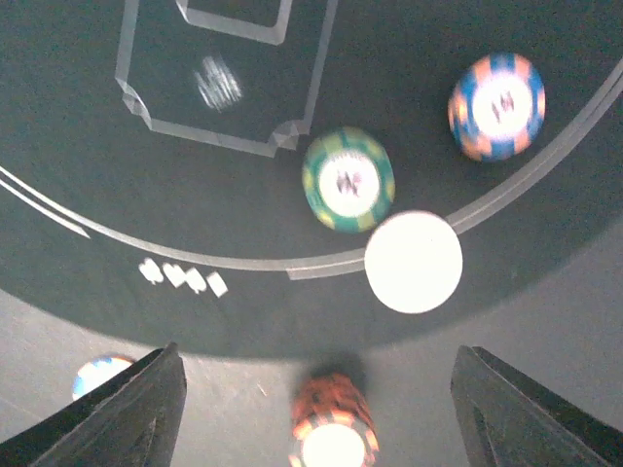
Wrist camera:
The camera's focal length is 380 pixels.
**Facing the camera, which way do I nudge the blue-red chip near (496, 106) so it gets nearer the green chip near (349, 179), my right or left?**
right

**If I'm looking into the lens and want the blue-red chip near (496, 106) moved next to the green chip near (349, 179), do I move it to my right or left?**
right

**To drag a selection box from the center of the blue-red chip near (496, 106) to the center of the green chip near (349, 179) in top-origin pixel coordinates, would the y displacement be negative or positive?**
positive

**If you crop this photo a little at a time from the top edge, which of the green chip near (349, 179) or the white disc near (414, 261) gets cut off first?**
the green chip

